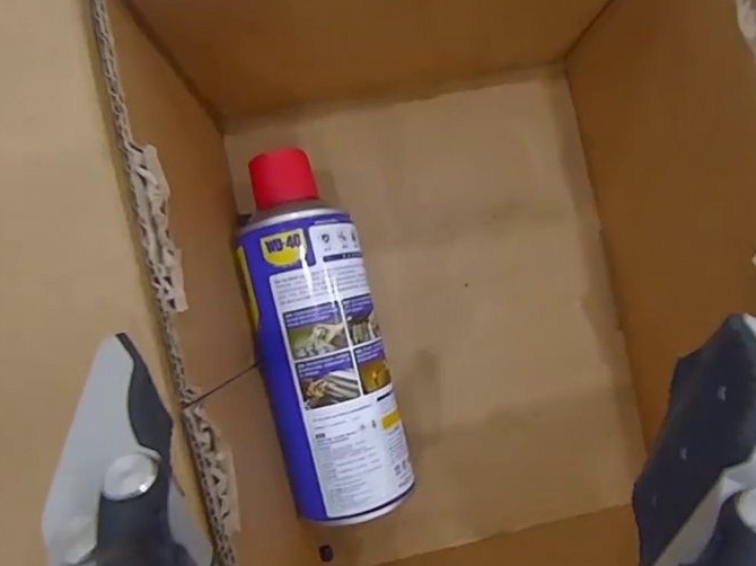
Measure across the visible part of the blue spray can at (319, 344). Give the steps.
Real size ≈ 19.3 cm
Edges: (273, 151), (362, 523)
Apparent size = √((362 - 273)² + (523 - 151)²) = 382 px
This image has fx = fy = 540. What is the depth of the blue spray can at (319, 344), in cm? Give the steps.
Depth = focal length × real size / apparent size = 540 × 19.3 / 382 = 27.3 cm
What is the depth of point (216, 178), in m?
0.275
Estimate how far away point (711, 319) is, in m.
0.254
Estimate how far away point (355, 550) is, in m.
0.333
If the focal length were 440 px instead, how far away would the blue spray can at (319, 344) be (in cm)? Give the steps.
Depth = focal length × real size / apparent size = 440 × 19.3 / 382 = 22.2 cm
